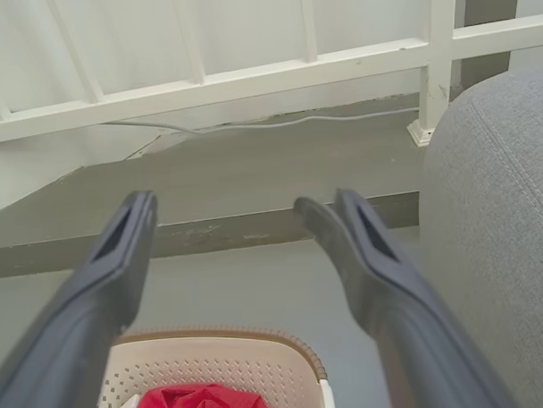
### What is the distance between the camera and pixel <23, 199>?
roughly 90.5 cm

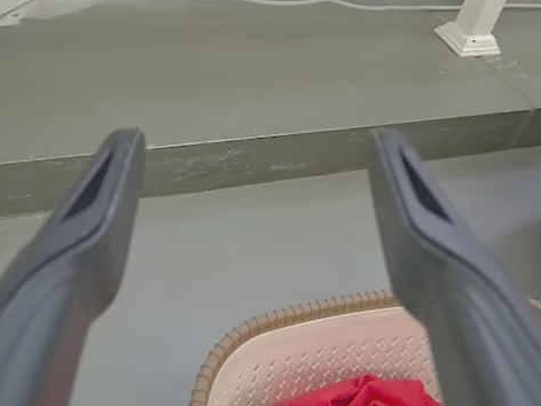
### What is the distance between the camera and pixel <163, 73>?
roughly 66.0 cm

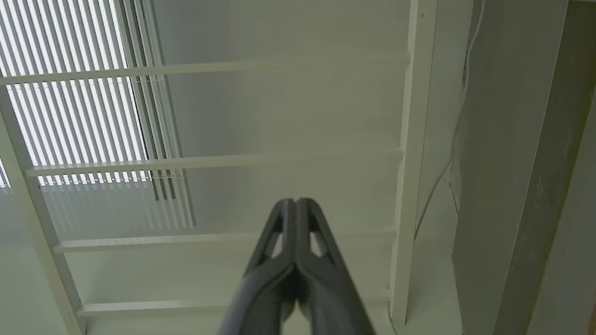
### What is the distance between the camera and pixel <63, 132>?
roughly 101.5 cm

